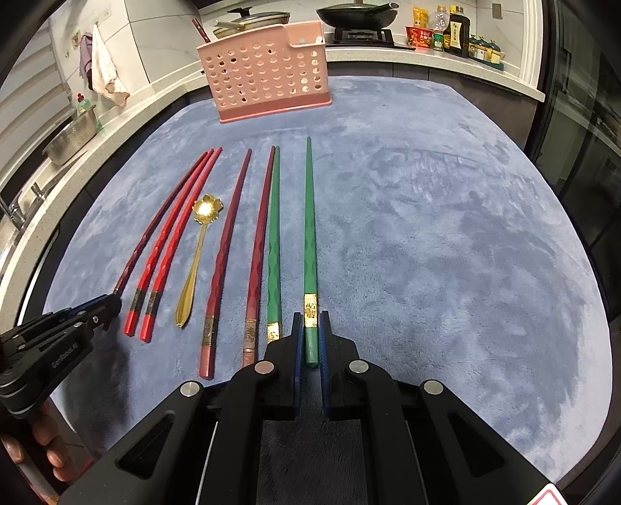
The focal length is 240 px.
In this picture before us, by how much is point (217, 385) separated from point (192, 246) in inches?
5.47

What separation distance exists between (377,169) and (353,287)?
0.12 metres

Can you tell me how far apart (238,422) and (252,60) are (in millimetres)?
383

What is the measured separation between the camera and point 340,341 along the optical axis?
97 millimetres

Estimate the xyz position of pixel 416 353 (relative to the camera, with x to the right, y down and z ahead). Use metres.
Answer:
(0.057, 0.050, 0.116)

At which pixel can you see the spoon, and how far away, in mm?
[198, 248], 180 mm

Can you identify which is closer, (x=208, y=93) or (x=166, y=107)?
(x=166, y=107)

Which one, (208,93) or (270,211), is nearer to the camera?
(270,211)

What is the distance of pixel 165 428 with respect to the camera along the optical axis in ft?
0.16

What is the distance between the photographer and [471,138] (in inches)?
9.19

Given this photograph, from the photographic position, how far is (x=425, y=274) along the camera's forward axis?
14.1cm

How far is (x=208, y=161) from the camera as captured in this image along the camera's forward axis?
0.25m

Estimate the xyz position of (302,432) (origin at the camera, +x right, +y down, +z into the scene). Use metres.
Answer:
(-0.005, 0.087, 0.100)

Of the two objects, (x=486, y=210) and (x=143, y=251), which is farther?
(x=143, y=251)

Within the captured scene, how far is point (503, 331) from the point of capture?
0.11 metres

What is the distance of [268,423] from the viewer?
0.342 feet

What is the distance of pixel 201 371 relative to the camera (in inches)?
4.74

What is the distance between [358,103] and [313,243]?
28.2cm
